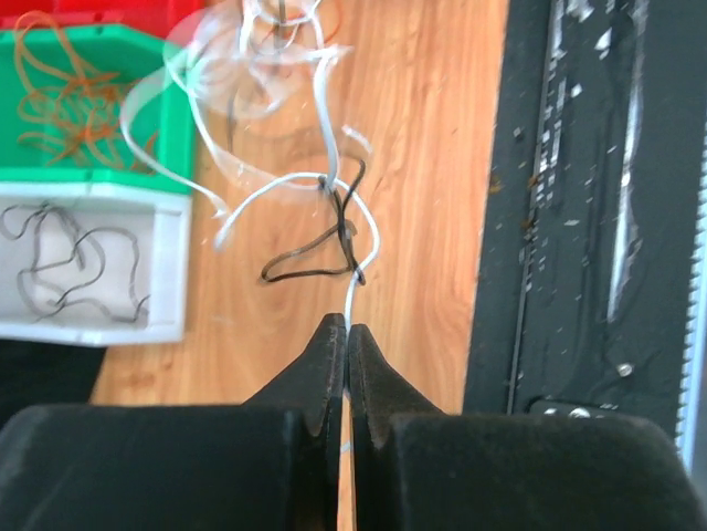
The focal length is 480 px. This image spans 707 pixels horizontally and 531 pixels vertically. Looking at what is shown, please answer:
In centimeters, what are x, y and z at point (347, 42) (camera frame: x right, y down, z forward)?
(-0.5, -19.1, 41.1)

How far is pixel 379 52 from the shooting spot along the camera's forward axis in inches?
15.97

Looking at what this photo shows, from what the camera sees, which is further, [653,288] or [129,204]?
[129,204]

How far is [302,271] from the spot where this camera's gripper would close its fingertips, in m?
0.262

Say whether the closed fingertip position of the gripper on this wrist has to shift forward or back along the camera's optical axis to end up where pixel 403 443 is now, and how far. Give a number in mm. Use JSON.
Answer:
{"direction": "back", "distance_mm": 114}

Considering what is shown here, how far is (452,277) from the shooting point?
1.270 ft

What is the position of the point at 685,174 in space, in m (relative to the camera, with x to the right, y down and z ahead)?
(0.250, -0.069, 0.359)

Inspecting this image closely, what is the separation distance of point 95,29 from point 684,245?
0.475m

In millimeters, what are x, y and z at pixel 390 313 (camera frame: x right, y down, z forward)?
(30, 40, 394)

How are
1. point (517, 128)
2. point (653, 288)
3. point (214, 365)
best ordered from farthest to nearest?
point (214, 365), point (517, 128), point (653, 288)

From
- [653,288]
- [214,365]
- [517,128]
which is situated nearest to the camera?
[653,288]

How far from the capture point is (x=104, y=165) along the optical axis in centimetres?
43.5

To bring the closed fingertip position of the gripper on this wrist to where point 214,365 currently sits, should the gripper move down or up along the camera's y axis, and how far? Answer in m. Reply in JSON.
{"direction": "down", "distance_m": 0.068}

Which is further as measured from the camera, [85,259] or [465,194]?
[85,259]

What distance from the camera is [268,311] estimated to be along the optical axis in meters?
0.410

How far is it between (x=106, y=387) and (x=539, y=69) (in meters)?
0.466

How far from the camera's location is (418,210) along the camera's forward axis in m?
0.394

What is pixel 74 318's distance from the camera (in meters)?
0.422

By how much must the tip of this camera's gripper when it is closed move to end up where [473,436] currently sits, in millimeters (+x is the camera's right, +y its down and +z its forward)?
(10, -8, -116)

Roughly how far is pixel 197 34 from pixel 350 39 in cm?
13.0

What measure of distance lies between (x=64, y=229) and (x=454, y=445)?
0.497 meters

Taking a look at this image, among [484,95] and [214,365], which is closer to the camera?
[484,95]

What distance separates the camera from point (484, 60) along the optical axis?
0.391 metres

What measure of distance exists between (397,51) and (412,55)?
0.014 m

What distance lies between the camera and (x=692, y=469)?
1.147ft

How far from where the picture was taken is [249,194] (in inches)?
16.46

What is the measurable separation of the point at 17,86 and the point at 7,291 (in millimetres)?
179
